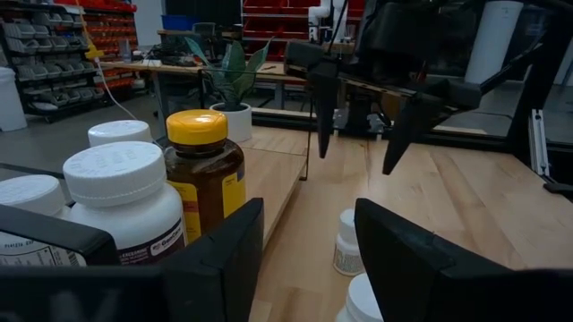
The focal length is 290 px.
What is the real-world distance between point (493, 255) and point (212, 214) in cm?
35.5

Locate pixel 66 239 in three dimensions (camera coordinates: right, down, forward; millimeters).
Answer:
(-77, 26, 99)

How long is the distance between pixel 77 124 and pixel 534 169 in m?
4.307

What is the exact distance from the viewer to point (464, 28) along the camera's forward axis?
208 millimetres

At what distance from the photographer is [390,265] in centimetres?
7.9

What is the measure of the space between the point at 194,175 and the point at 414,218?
0.342 metres

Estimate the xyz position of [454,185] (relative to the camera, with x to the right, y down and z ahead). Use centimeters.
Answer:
(30.6, 4.1, 53.2)

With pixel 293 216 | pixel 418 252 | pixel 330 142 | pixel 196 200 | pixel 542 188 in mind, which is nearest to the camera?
pixel 418 252

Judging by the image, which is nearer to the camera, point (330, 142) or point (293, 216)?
point (293, 216)

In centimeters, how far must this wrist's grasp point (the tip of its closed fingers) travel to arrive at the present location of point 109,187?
11.2

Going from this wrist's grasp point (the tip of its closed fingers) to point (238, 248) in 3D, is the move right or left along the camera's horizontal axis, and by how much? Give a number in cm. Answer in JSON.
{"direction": "left", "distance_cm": 2.2}

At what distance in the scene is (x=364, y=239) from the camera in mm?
95

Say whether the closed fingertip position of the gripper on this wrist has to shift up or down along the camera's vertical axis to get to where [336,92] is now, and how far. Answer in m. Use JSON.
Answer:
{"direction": "up", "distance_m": 0.083}

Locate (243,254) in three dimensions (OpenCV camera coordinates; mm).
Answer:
(-11, 22, 71)

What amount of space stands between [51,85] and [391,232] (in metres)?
4.821

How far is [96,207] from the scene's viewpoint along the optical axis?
0.155 meters

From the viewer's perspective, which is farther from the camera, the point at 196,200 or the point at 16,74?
the point at 16,74

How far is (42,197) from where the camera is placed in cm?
19.9

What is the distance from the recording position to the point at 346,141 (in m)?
0.716

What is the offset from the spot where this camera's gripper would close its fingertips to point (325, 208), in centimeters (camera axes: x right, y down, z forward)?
(4.6, 5.0, 33.5)

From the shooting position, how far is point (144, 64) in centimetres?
257.8

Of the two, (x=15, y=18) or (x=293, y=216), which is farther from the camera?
(x=15, y=18)

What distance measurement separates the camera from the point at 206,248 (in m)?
0.067

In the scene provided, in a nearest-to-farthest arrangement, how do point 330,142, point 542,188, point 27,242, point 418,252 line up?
point 418,252, point 27,242, point 542,188, point 330,142

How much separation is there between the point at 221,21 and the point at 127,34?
1404mm

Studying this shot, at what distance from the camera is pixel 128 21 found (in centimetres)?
427.4

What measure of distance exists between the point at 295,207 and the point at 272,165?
0.260 feet
